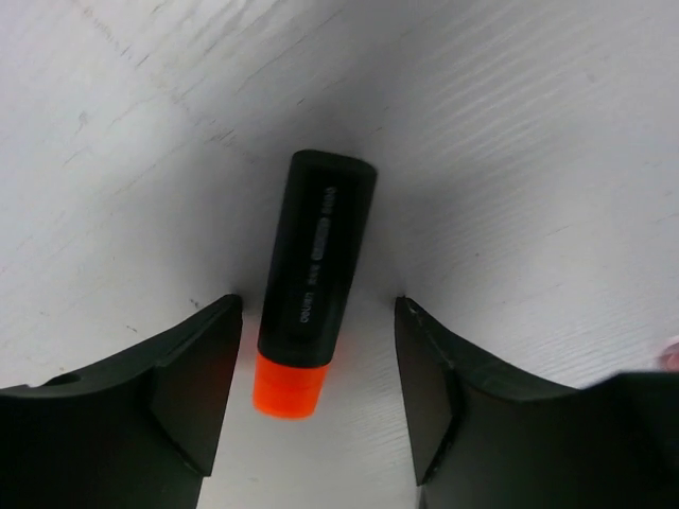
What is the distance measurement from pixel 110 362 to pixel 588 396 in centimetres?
8.6

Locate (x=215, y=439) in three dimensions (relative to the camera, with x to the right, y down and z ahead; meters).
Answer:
(-0.033, 0.051, 0.117)

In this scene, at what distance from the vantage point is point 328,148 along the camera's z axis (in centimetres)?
11.9

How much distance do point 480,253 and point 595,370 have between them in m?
0.08

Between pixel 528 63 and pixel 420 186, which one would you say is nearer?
pixel 528 63

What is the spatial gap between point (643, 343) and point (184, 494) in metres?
0.17

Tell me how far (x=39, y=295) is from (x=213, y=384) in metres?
0.09

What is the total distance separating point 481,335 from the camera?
160 millimetres

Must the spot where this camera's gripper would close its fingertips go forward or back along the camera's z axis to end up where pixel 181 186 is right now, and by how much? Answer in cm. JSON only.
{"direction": "back", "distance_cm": 2.3}

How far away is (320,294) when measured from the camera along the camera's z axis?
0.440 ft

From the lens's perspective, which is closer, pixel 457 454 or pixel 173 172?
pixel 457 454

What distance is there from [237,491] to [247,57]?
0.751ft

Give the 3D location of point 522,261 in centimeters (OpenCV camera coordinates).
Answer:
(6.4, 0.1, 14.0)

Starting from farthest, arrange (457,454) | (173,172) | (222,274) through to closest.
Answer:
(222,274), (173,172), (457,454)

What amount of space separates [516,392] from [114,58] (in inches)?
4.70

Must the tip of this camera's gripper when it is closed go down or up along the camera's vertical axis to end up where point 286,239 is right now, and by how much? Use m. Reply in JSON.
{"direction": "up", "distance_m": 0.023}

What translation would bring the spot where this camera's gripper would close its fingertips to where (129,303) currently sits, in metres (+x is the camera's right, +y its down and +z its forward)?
(-0.070, 0.000, 0.006)

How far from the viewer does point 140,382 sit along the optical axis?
74 mm

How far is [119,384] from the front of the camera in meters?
0.07

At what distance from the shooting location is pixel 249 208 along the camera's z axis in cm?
13.1

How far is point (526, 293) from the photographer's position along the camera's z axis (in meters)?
0.15

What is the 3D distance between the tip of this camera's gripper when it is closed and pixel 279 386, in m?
0.03

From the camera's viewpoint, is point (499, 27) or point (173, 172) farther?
point (173, 172)

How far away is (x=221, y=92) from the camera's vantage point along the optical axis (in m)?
0.11

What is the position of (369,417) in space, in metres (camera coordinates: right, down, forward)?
(0.018, 0.074, 0.192)

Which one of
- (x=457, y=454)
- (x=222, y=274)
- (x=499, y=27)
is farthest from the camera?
(x=222, y=274)

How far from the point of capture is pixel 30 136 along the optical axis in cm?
11.9
